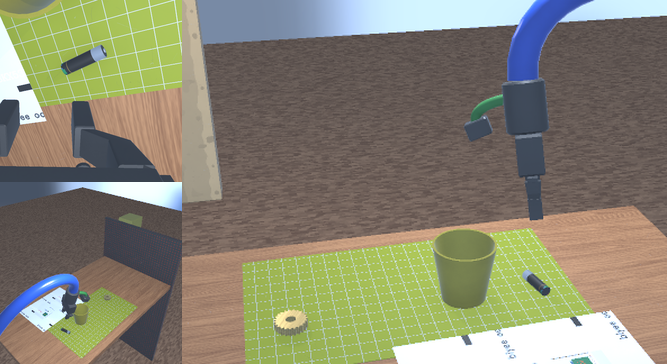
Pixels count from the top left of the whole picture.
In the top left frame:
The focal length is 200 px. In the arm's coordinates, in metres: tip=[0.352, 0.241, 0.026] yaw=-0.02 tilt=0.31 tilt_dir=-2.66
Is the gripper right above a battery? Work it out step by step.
Battery: at (84, 60)
Where the gripper would land: (80, 56)
Offset right in the image ≈ 0.005 m
Offset up in the image ≈ -0.002 m
Image right, in the arm's axes = (cos(yaw), sin(yaw)) = (cos(-0.02), sin(-0.02)) = (1.000, -0.020)
Image up, in the arm's axes = (-sin(yaw), cos(yaw)) = (0.020, 1.000)
Move = offset right × image right + offset up × image up = 0.005 × (1.000, -0.020) + (-0.002) × (0.020, 1.000) = (0.005, -0.002) m
Target = tip + move = (0.352, 0.241) + (0.005, -0.002) = (0.357, 0.239) m
Length of the move = √(0.005² + (-0.002)²) = 0.005 m
Lined up (within 0.02 m)? 0.005 < 0.02, so yes
